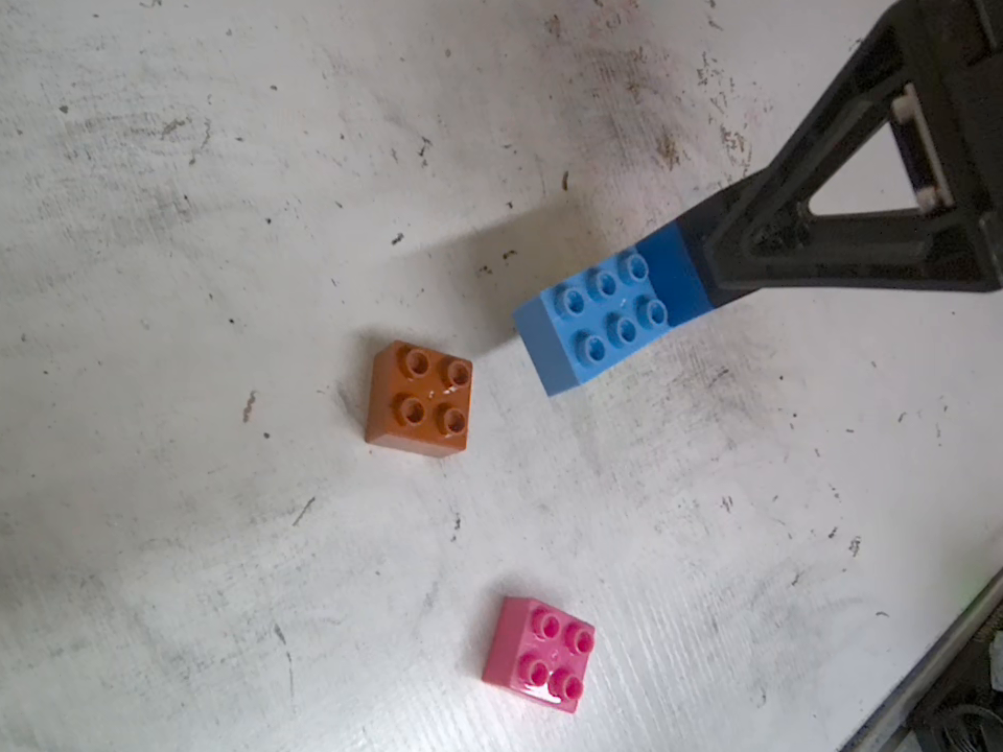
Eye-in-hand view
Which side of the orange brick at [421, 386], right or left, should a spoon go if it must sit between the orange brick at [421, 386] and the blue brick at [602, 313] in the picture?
right
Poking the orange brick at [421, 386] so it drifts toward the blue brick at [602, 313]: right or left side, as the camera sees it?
left
